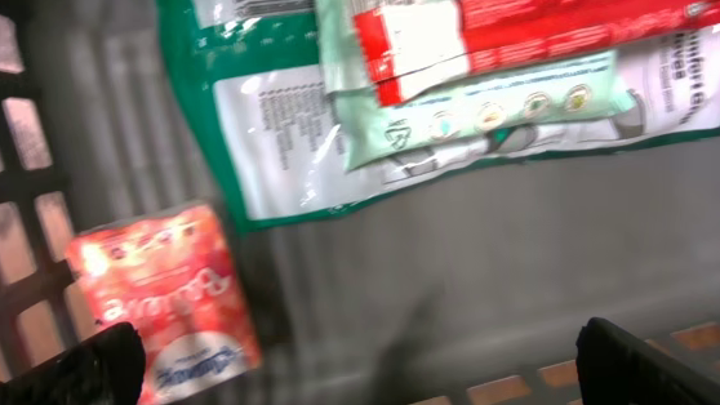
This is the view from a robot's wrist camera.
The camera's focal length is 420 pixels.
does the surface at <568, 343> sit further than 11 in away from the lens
No
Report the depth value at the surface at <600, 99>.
Its depth is about 6.5 in.
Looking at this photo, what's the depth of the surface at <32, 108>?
6.1 in, roughly.
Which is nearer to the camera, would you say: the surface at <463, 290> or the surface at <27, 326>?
the surface at <27, 326>
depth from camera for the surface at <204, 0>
That's 6.0 in.
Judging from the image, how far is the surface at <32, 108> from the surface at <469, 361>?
Somewhere around 8.6 in.
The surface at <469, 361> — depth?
It's roughly 8.3 in from the lens.
